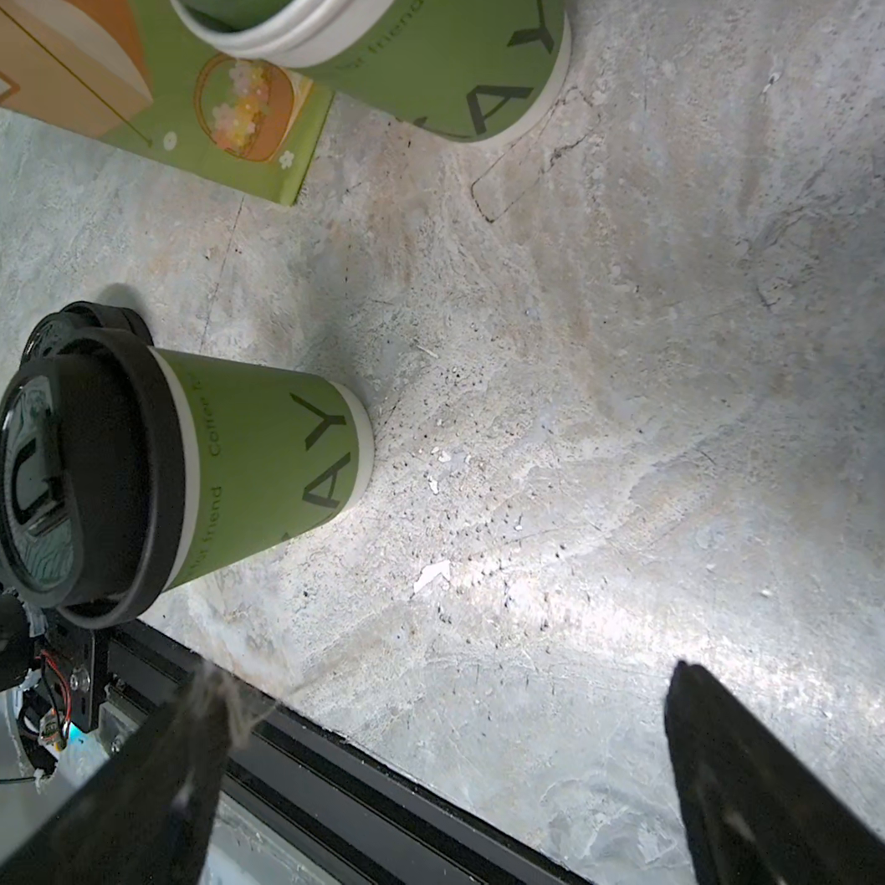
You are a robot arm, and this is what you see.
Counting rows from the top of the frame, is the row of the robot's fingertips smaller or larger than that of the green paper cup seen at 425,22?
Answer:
Larger.
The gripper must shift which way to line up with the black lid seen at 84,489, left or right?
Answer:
Left.
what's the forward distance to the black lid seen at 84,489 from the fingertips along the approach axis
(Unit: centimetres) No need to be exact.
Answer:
6 centimetres.
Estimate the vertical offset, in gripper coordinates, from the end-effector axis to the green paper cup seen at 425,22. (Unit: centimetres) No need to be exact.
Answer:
10 centimetres up.
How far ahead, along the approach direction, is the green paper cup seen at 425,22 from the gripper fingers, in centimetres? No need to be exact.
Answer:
10 centimetres.
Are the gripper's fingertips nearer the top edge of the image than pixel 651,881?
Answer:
Yes.
